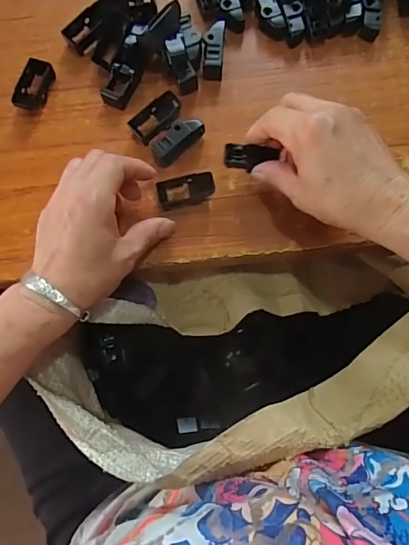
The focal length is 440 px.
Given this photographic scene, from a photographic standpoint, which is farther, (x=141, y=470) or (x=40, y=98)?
(x=40, y=98)

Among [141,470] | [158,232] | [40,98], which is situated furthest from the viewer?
[40,98]

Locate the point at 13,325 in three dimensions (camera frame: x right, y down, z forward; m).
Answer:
(-0.133, 0.037, 0.307)

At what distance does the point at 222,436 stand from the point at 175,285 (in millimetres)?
181

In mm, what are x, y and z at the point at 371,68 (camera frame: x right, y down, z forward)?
(158, -193, 419)

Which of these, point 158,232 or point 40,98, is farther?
point 40,98

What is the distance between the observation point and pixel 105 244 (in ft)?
1.096

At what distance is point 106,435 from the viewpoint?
1.126 ft

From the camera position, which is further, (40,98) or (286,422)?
(40,98)

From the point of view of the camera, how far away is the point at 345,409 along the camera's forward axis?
374 mm

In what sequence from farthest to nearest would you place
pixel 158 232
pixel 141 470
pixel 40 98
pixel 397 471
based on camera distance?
pixel 40 98, pixel 158 232, pixel 141 470, pixel 397 471

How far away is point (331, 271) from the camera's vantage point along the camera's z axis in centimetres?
48.2

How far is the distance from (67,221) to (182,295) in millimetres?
174

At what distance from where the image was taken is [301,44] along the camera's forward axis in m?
0.427

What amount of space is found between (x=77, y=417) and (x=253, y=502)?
0.509 feet

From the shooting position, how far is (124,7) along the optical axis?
41.3cm

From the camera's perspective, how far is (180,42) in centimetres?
39.5

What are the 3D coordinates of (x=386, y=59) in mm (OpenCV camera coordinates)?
(173, -202, 421)

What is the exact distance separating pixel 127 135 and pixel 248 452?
11.79 inches

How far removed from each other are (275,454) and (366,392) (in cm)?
10.0

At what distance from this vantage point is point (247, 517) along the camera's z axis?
0.248m

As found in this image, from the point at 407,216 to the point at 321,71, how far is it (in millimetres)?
201

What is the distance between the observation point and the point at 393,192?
11.53 inches
